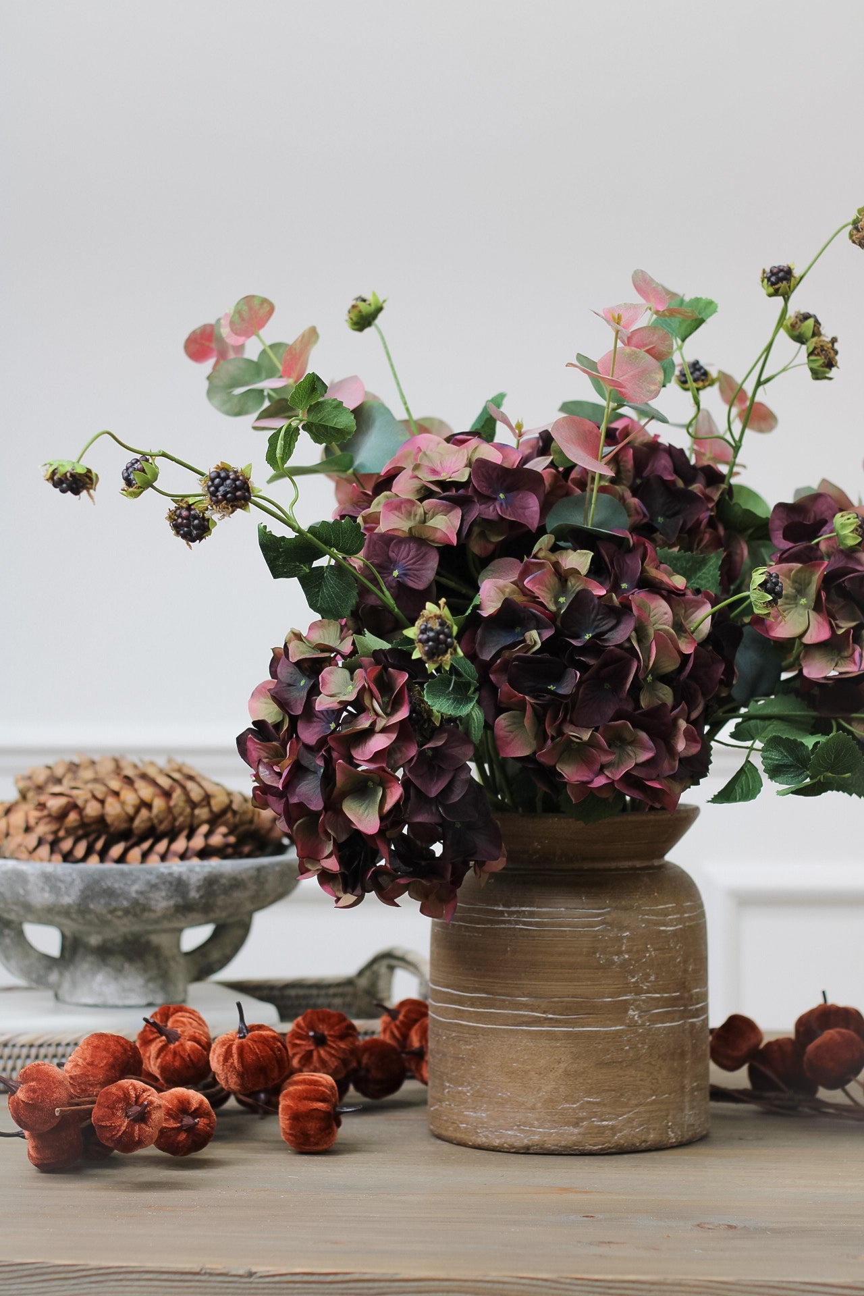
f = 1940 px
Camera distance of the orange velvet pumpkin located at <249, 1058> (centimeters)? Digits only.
125.9

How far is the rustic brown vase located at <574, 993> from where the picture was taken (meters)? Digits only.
1.206

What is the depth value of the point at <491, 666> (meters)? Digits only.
1.165

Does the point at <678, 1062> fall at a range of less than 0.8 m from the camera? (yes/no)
no

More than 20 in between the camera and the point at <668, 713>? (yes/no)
yes

